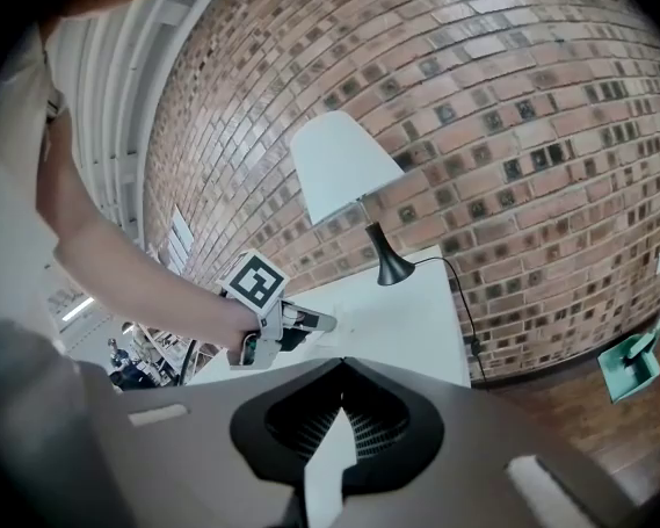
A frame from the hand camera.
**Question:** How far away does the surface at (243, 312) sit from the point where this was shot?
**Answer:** ~20.9 cm

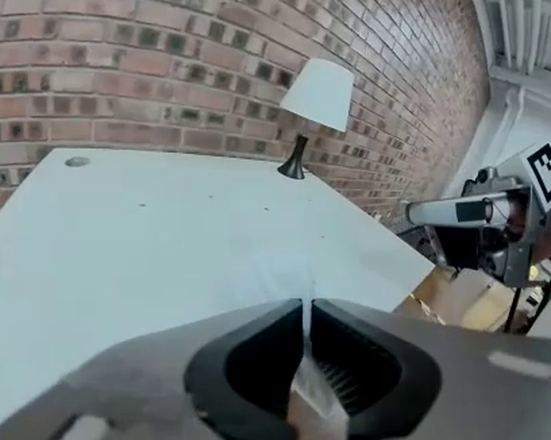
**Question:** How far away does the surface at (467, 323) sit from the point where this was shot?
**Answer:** ~130.2 cm

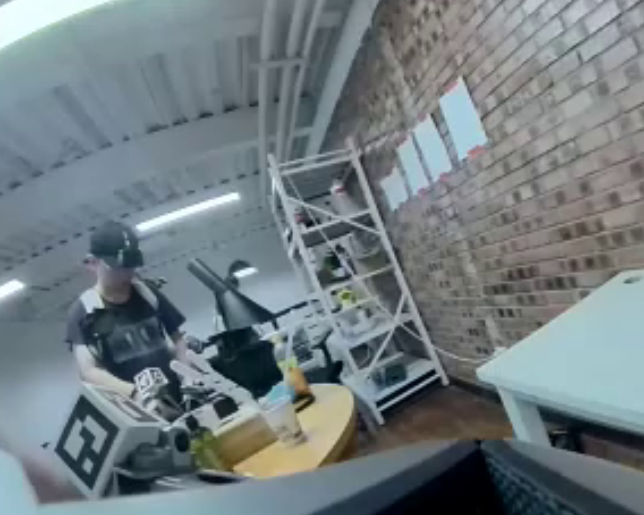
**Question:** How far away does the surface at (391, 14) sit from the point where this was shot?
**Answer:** ~161.7 cm

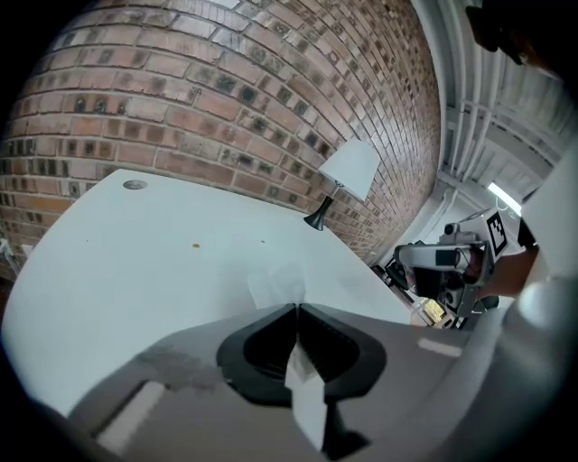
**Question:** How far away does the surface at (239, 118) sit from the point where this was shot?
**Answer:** ~30.0 cm

